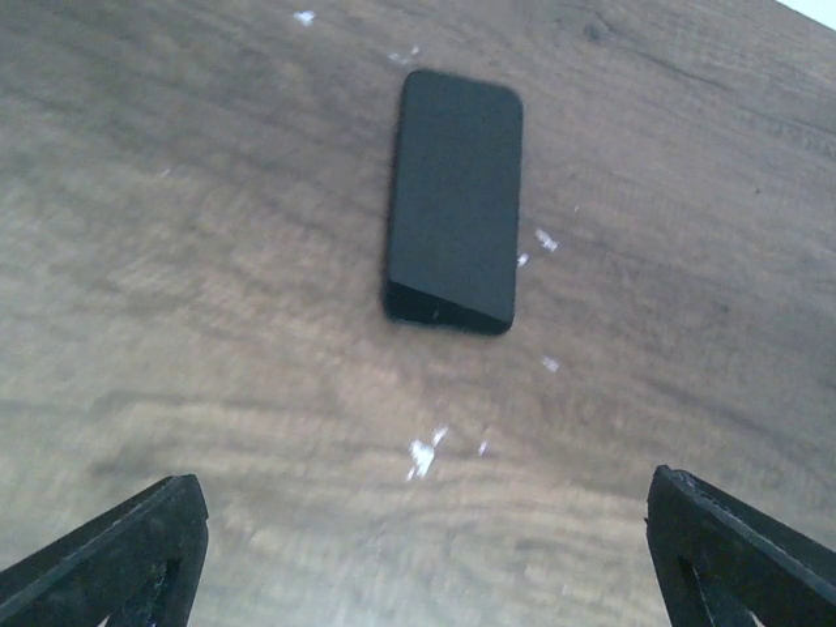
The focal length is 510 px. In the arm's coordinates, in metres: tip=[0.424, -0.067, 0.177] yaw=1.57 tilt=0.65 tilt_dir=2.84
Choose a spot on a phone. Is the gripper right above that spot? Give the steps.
Phone: pixel (457, 163)
Spot straight below the gripper: (353, 446)
Offset right in the picture ≈ 0.054 m
Offset up in the picture ≈ 0.150 m
Picture right, in the arm's axes = (cos(yaw), sin(yaw)) = (cos(1.57), sin(1.57)) = (0.001, 1.000)
Picture up, in the arm's axes = (-sin(yaw), cos(yaw)) = (-1.000, 0.001)
Move = offset right × picture right + offset up × picture up = 0.054 × (0.001, 1.000) + 0.150 × (-1.000, 0.001) = (-0.150, 0.054) m
Target = tip + move = (0.424, -0.067) + (-0.150, 0.054) = (0.274, -0.013) m
Distance to move = √((-0.150)² + 0.054²) = 0.159 m
Lined up (within 0.02 m)? 0.159 ≥ 0.02, so no
